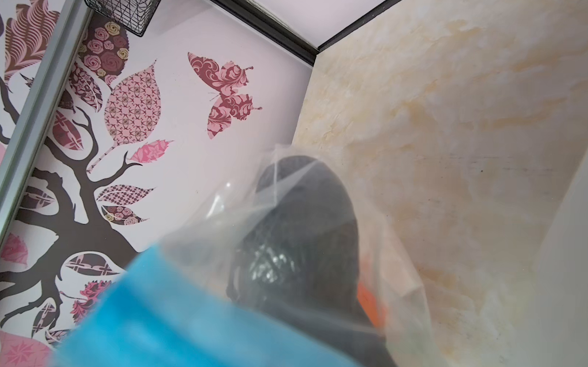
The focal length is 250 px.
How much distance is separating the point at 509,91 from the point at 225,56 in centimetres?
52.3

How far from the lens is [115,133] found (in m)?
0.471

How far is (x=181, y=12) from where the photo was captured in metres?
0.498

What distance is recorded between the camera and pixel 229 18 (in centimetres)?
54.3

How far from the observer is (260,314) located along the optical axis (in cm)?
7.0

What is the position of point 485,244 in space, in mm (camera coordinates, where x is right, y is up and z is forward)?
(159, -47, 207)

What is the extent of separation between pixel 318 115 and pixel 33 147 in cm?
48.7

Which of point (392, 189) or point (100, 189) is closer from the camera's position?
point (392, 189)

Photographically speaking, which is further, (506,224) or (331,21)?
(331,21)

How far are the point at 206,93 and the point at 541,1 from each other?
0.535 meters

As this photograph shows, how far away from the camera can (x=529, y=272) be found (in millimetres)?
181

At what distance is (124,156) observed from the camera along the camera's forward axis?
0.482 metres

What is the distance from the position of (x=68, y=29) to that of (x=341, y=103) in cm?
48.1

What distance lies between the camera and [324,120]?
471 millimetres

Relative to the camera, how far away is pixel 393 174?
0.303 meters

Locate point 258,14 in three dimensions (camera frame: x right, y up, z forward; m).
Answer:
(-0.081, 0.368, 0.546)

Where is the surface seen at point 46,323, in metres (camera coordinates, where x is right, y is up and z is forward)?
(-0.435, -0.230, 0.455)

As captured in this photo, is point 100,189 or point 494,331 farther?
point 100,189

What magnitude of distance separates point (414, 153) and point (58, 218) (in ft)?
1.932

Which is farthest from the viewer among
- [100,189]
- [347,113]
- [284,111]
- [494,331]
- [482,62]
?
[284,111]

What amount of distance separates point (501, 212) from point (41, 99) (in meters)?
0.631

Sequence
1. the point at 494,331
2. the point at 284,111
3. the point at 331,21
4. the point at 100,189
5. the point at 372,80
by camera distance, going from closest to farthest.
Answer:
the point at 494,331, the point at 372,80, the point at 100,189, the point at 331,21, the point at 284,111

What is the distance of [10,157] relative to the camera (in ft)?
1.258
